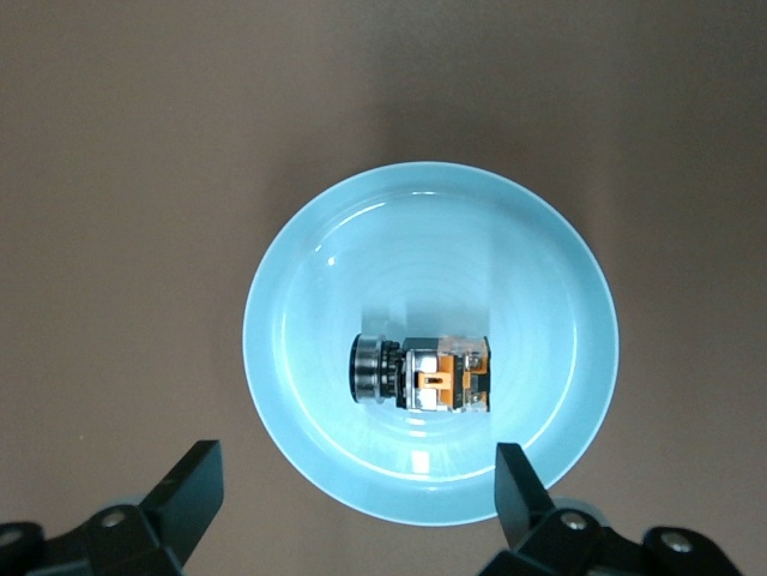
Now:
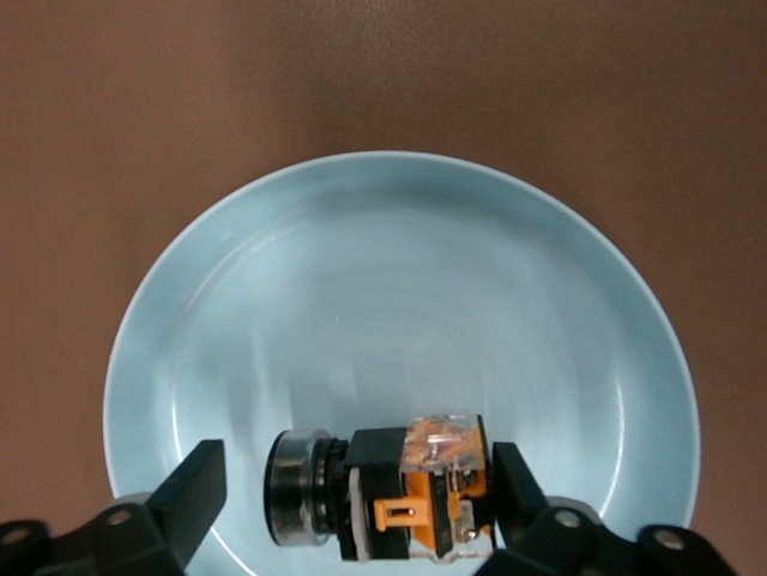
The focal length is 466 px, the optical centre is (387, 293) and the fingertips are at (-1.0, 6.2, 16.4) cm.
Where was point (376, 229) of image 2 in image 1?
[428, 211]
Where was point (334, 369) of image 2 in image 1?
[393, 298]
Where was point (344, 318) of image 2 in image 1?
[401, 267]
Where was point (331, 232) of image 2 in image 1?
[398, 210]
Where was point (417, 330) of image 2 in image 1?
[449, 278]
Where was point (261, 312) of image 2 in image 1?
[348, 258]
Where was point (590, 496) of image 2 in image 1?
[551, 395]
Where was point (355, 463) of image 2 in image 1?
[409, 350]
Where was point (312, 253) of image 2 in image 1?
[384, 223]
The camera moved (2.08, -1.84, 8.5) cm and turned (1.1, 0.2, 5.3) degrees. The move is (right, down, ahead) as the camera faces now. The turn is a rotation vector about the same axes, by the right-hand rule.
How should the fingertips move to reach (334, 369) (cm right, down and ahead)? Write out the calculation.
Same point in image 1: (393, 298)
Lens distortion: small
Without the rotation = (393, 298) rotated by (-1.1, -0.2, -5.3) degrees = (392, 306)
Parallax in y = 306 - 369 = -63 px
Pixels from centre = 306 - 293 = 13 px
Depth = (focal length × move down - pixels from centre × move ahead) / parallax = (466 × (-1.84) - 13 × 8.5) / (-63) = (-857.44 - 110.5) / (-63) = -967.94 / (-63) = 15.4 cm
Right of the camera = (x - centre x) × depth / focal length = (334 - 387) × 15.4 / 466 = -1.8 cm
Down from the camera = (y - centre y) × depth / focal length = (369 - 293) × 15.4 / 466 = 2.5 cm
From the fingertips = (right, down, depth) - fingertips = (-1.8, 2.5, 15.4) - (-1.0, 6.2, 16.4) = (-0.8, -3.7, -1.0) cm
Between the fingers? no
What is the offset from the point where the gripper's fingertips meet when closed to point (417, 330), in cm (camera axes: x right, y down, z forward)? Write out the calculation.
Same point in image 1: (449, 278)
Lens distortion: small
Without the rotation = (449, 278) rotated by (-1.1, -0.2, -5.3) degrees = (446, 281)
Parallax in y = 281 - 330 = -49 px
Pixels from centre = 281 - 293 = -12 px
Depth = (focal length × move down - pixels from centre × move ahead) / parallax = (466 × (-1.84) - (-12) × 8.5) / (-49) = (-857.44 - (-102)) / (-49) = -755.44 / (-49) = 15.4 cm
Right of the camera = (x - centre x) × depth / focal length = (417 - 387) × 15.4 / 466 = 1.0 cm
Down from the camera = (y - centre y) × depth / focal length = (330 - 293) × 15.4 / 466 = 1.2 cm
From the fingertips = (right, down, depth) - fingertips = (1.0, 1.2, 15.4) - (-1.0, 6.2, 16.4) = (2.0, -5.0, -1.0) cm
Between the fingers? no
